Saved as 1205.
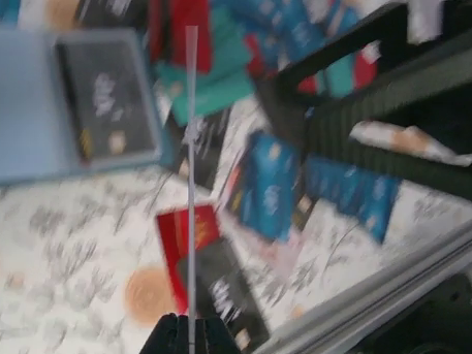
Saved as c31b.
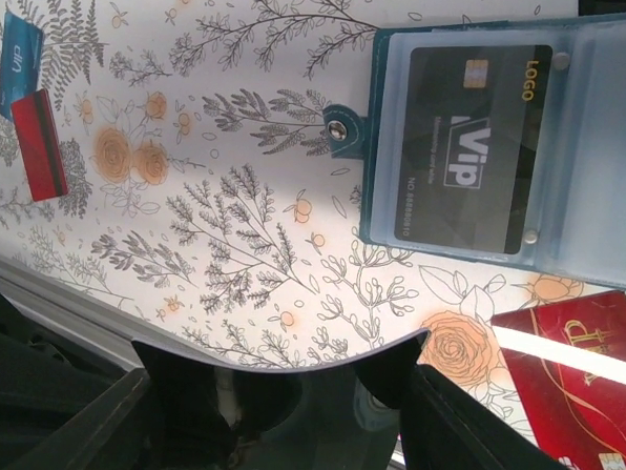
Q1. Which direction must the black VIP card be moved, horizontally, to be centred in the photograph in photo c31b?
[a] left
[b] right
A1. [a]

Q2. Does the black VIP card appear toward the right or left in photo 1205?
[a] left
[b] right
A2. [a]

